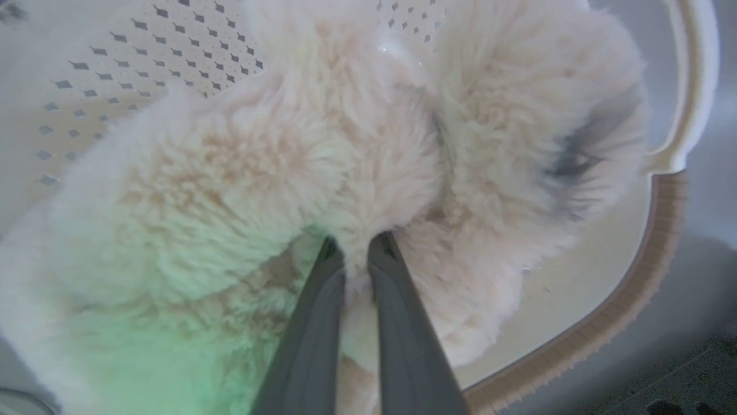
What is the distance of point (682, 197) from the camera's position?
4.73 inches

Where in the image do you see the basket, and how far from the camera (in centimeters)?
(662,242), 12.4 centimeters

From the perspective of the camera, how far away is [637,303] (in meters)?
0.121

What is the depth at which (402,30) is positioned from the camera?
236 millimetres

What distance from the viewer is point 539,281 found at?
0.157 m

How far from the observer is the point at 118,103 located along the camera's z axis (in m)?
0.167

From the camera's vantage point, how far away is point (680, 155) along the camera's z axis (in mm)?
116
